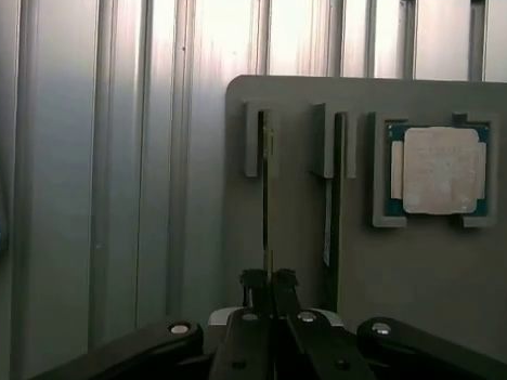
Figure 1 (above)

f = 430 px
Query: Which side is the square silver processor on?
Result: Right
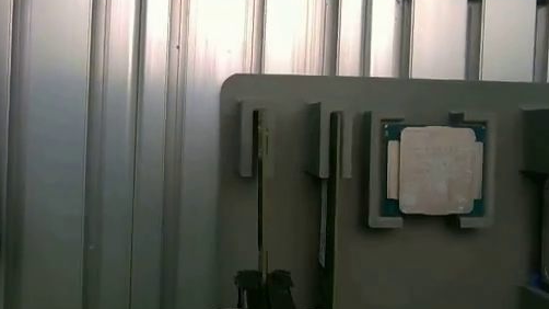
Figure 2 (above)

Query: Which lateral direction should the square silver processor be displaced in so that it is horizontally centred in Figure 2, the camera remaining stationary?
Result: Left
